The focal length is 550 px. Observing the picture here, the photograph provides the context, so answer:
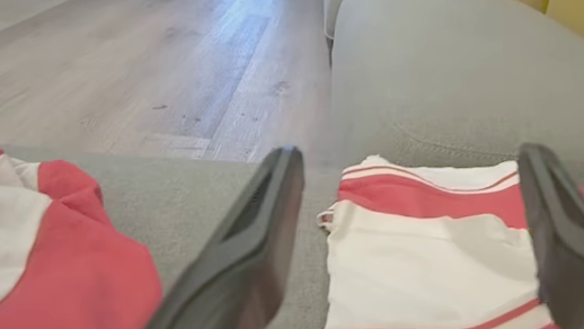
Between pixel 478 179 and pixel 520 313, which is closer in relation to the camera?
pixel 520 313

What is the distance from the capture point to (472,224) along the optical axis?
327 mm

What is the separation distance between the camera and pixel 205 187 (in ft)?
1.240

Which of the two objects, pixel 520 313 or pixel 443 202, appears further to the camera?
pixel 443 202

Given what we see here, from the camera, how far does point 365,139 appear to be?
664 mm

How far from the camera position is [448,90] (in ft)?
2.200

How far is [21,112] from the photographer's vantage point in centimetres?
131.2

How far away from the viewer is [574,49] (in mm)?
985

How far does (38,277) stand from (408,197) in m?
0.210

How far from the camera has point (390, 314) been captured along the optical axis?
0.256 metres

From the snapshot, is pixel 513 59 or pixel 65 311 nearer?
pixel 65 311

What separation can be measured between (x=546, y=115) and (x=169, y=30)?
5.210ft

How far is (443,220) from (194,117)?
108.5 cm

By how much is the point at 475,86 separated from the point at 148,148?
74.2 cm

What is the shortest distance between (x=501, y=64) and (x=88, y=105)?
3.207 ft

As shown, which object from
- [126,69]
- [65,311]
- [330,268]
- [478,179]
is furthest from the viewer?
[126,69]

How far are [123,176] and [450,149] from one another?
341mm

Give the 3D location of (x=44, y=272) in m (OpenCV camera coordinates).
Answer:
(-0.099, 0.043, 0.252)

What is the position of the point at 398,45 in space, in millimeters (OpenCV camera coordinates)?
(166, -188, 848)

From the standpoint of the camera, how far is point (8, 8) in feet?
6.526

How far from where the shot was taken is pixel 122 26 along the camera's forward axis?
1964 millimetres

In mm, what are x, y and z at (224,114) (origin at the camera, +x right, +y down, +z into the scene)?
(-158, -125, 1407)

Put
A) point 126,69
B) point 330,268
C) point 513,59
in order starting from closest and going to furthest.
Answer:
point 330,268 → point 513,59 → point 126,69
